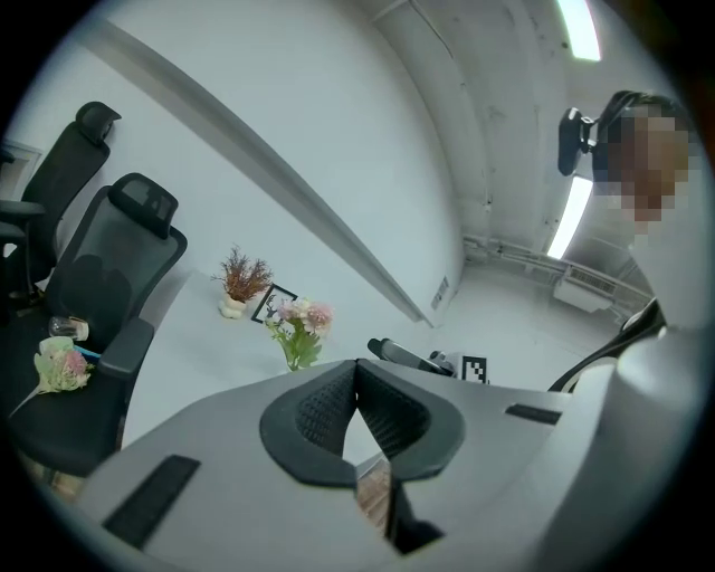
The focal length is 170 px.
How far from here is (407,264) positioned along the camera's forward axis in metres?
1.693

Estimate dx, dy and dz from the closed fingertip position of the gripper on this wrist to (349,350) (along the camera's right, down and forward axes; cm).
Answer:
(-7.5, 69.6, 164.3)

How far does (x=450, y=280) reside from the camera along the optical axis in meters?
2.814

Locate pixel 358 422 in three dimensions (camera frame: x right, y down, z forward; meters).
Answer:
(0.009, 0.451, 0.444)

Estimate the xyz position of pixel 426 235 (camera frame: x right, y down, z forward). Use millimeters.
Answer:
(798, -523, 1777)

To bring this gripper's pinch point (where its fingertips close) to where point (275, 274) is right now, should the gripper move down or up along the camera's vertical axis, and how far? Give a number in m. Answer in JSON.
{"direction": "up", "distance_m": 0.100}

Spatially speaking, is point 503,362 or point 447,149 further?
point 503,362

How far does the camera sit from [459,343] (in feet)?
8.663

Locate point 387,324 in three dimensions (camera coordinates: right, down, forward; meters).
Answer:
(0.406, 0.551, 2.091)

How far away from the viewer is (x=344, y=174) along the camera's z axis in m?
0.944

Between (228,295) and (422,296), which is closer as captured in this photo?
(228,295)

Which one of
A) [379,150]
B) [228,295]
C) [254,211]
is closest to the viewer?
[228,295]

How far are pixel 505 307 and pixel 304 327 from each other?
3.544 m

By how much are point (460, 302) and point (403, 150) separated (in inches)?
113.34

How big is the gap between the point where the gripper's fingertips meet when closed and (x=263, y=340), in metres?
0.650

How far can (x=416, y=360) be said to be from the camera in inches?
8.92

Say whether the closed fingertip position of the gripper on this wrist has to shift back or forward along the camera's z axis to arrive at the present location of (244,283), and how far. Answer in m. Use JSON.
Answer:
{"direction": "forward", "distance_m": 0.470}

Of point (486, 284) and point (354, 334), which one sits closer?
point (354, 334)

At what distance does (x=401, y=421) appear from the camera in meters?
0.066

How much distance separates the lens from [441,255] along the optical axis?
2218 mm

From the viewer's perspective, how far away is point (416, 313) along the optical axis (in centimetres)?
254.4

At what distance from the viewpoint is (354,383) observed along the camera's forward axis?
0.098m

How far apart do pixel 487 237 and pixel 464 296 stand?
4.076 feet

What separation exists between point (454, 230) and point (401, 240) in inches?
55.45

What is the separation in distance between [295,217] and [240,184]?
0.373 meters

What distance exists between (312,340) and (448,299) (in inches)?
129.50

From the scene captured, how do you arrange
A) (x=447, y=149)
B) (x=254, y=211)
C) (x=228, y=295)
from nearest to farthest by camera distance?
(x=228, y=295) < (x=254, y=211) < (x=447, y=149)
